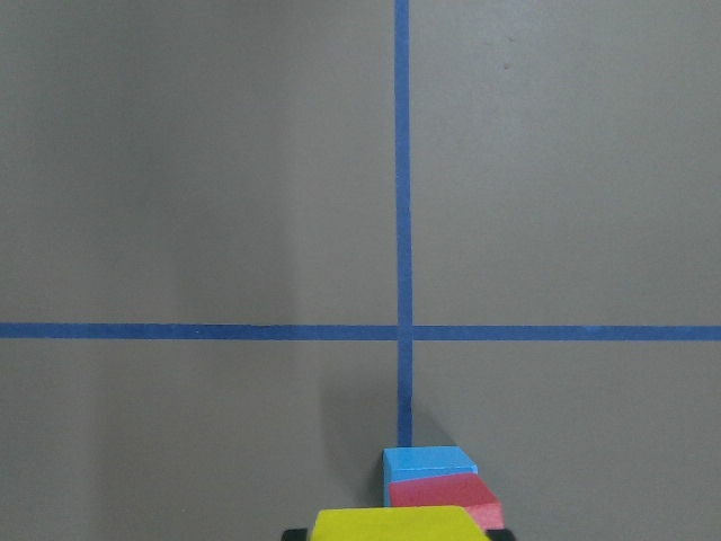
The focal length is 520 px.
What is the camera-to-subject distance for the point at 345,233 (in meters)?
0.349

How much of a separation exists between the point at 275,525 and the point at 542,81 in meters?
0.345

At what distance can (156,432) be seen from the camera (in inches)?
13.21

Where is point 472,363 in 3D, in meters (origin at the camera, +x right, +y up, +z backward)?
(0.074, -0.060, -0.345)

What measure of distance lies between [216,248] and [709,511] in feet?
1.203

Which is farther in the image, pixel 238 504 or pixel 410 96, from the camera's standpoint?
pixel 410 96

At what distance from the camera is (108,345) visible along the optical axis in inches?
13.35

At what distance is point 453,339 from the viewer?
13.61 inches

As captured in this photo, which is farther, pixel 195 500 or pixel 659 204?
pixel 659 204

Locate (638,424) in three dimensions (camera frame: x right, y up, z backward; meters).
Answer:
(0.183, -0.100, -0.344)

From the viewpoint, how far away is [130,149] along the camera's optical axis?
1.146 feet

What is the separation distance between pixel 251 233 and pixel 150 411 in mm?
132

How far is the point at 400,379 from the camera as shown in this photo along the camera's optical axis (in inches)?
13.48

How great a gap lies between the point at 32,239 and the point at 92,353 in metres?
0.085

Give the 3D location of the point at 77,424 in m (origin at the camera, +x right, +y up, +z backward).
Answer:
(-0.182, -0.097, -0.335)

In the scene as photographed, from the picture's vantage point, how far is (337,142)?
354 mm

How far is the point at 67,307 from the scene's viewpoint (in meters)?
0.340

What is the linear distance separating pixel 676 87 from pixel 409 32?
0.624 ft

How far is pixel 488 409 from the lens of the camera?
34.2cm

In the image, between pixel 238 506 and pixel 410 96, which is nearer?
pixel 238 506

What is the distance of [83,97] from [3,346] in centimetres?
17.2
